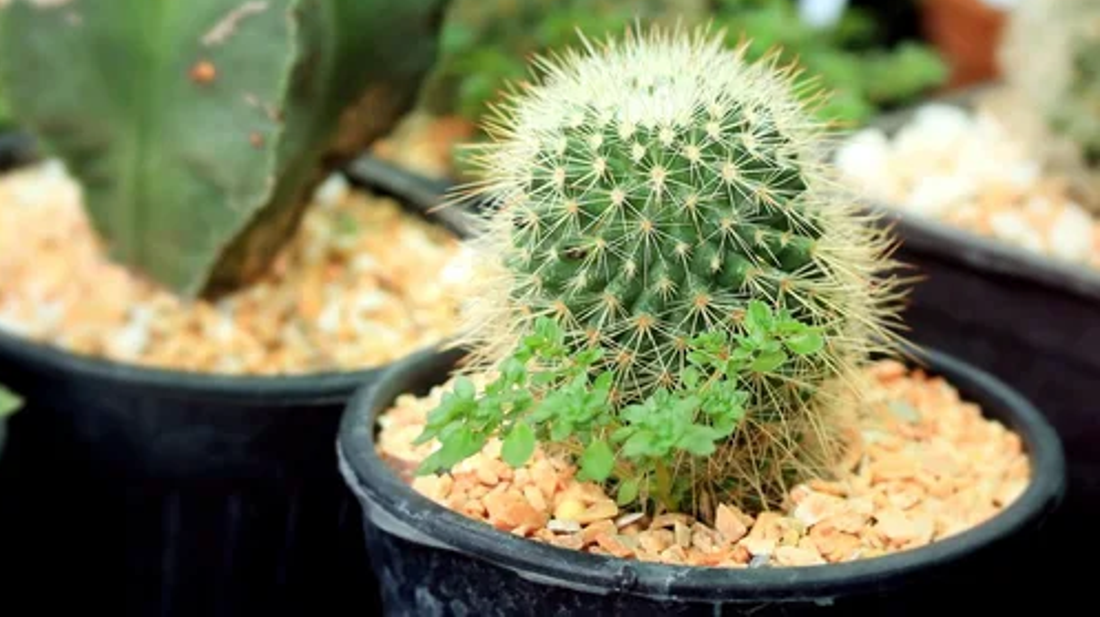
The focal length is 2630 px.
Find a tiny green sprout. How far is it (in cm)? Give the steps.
Pixel: (607, 425)
Edge pixels: (417, 438), (820, 346)
Size in the image = sqrt((820 - 417)^2 + (438 - 346)^2) = 413 px
True size ≈ 5.0 cm
Distance = focal length * true size / size in the image = 2630 * 5.0 / 413 = 31.8 cm
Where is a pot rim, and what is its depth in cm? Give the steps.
Pixel: (682, 580)
Edge pixels: (364, 507), (1047, 514)
Size in the image = sqrt((1047 - 364)^2 + (514 - 507)^2) = 683 px
True size ≈ 8.2 cm
Distance = focal length * true size / size in the image = 2630 * 8.2 / 683 = 31.6 cm
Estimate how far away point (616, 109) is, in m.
0.323
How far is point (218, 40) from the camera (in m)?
0.392
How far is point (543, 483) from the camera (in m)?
0.326
